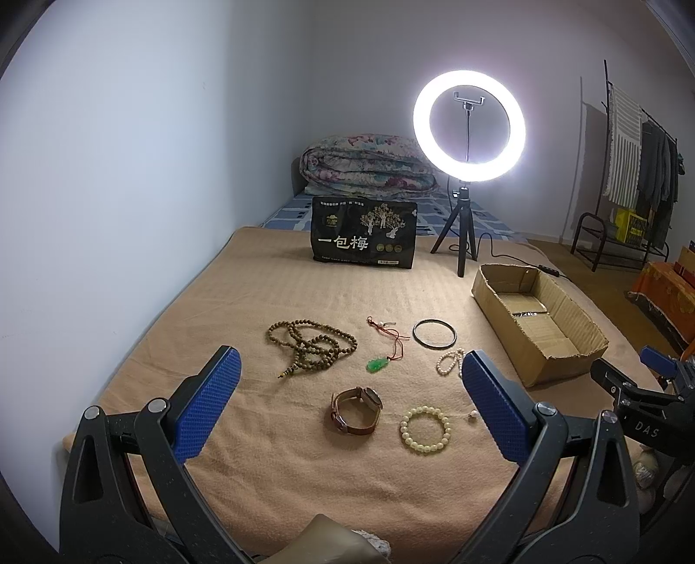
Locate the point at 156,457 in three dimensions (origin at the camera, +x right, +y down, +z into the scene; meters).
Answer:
(-0.048, 0.046, 0.042)

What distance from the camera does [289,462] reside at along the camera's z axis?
21.7 centimetres

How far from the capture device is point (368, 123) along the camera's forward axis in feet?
5.106

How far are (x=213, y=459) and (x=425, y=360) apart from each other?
0.975 feet

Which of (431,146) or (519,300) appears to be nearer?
(519,300)

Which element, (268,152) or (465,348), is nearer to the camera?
(465,348)

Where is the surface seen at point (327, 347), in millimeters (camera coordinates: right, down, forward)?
(-30, 106, 372)

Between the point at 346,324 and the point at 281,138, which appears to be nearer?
the point at 346,324

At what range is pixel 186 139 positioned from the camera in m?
0.440

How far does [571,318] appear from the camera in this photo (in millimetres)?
358

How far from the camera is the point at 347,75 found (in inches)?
54.49

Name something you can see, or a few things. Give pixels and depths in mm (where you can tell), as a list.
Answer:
- tan blanket (304, 486): 194 mm
- black snack bag (364, 237): 591 mm
- cream bead bracelet (425, 430)
- tripod (468, 126): 482 mm
- black bangle (435, 333)
- brown-strap watch (356, 410): 281 mm

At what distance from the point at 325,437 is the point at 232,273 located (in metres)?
0.420

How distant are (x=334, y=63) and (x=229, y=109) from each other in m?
1.217

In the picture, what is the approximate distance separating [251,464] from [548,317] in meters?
0.544

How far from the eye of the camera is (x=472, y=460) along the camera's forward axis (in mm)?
211

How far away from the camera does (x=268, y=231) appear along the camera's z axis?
30.09 inches

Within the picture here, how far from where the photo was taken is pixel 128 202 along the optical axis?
1.039 ft
